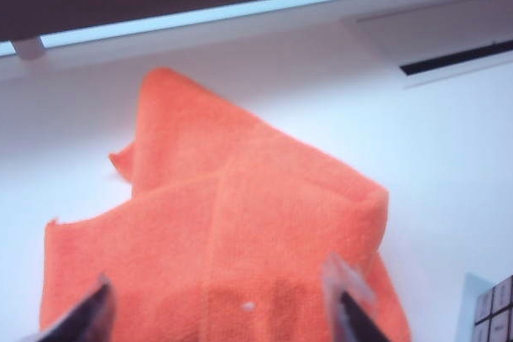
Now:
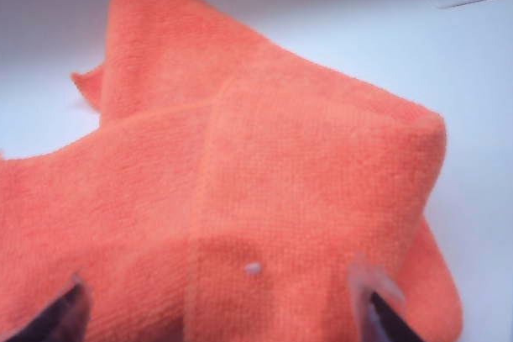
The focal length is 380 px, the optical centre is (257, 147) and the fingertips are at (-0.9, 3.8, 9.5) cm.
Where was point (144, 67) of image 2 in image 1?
[165, 148]
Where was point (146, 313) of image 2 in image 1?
[171, 340]
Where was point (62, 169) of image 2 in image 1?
[103, 231]
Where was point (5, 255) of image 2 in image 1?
[65, 298]
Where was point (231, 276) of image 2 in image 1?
[232, 312]
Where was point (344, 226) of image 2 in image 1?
[312, 275]
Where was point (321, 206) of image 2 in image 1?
[296, 260]
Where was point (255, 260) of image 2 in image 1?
[250, 300]
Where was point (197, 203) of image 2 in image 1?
[207, 258]
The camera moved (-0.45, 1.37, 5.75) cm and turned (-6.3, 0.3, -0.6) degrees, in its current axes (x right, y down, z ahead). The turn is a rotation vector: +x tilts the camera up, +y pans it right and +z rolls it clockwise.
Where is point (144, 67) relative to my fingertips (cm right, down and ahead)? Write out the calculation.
Same point in image 1: (165, 148)
Lens distortion: small
Corrected for the turn = (165, 148) rotated by (6.3, -0.3, 0.6) degrees = (163, 105)
Shift in y = 105 - 67 = 38 px
Pixels from centre = 105 - 147 = -42 px
Depth = (focal length · move down - pixels from centre · move ahead) / shift = (380 · 1.37 - (-42) · 5.75) / 38 = (520.6 - (-241.5)) / 38 = 762.1 / 38 = 20.1 cm
Right of the camera = (x - centre x) · depth / focal length = (144 - 257) · 20.1 / 380 = -6.0 cm
Down from the camera = (y - centre y) · depth / focal length = (67 - 147) · 20.1 / 380 = -4.2 cm
From the fingertips = (right, down, depth) - fingertips = (-6.0, -4.2, 20.1) - (-0.9, 3.8, 9.5) = (-5.1, -8.0, 10.6) cm
Between the fingers? no
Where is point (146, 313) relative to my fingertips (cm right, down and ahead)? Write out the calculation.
Same point in image 1: (171, 340)
Lens distortion: small
Corrected for the turn = (171, 340) rotated by (6.3, -0.3, 0.6) degrees = (171, 289)
Shift in x = 171 - 146 = 25 px
Pixels from centre = 171 - 257 = -86 px
Depth = (focal length · move right - pixels from centre · move ahead) / shift = (380 · (-0.45) - (-86) · 5.75) / 25 = (-171 - (-494.5)) / 25 = 323.5 / 25 = 12.9 cm
Right of the camera = (x - centre x) · depth / focal length = (146 - 257) · 12.9 / 380 = -3.8 cm
Down from the camera = (y - centre y) · depth / focal length = (313 - 147) · 12.9 / 380 = 5.6 cm
From the fingertips = (right, down, depth) - fingertips = (-3.8, 5.6, 12.9) - (-0.9, 3.8, 9.5) = (-2.9, 1.8, 3.4) cm
Between the fingers? no
